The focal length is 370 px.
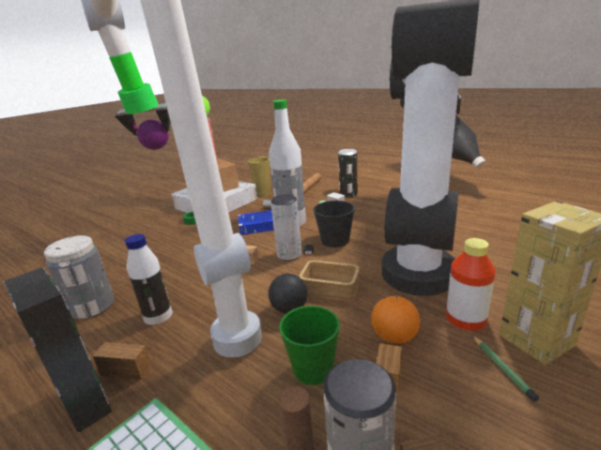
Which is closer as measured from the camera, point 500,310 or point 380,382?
point 380,382

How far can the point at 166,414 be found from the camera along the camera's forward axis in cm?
45.4

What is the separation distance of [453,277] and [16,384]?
0.651 m

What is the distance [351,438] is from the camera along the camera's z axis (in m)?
0.328

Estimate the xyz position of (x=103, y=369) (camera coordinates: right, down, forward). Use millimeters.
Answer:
(-280, 206, 531)

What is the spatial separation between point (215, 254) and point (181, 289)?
10.98 inches

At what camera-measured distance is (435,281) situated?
630mm

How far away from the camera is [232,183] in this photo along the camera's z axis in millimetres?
1083

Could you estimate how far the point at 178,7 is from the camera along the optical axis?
42.6 centimetres

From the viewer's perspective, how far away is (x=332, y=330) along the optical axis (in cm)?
50.4

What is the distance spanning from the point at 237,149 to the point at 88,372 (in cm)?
141.2

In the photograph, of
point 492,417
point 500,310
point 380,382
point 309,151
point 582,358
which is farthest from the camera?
point 309,151

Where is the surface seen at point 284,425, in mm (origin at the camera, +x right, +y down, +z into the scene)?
(-17, 205, 382)

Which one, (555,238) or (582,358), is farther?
(582,358)

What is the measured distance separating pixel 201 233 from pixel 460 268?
367mm

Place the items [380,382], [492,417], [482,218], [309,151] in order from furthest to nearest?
[309,151] > [482,218] > [492,417] > [380,382]

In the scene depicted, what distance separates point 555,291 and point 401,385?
222 millimetres

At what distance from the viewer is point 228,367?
1.753 ft

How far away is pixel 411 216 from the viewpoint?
2.001ft

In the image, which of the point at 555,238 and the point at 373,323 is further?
the point at 373,323

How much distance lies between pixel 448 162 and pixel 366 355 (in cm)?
32.3

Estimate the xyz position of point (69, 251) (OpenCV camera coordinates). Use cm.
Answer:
(-38.0, 4.4, 61.3)

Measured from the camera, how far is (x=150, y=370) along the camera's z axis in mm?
540
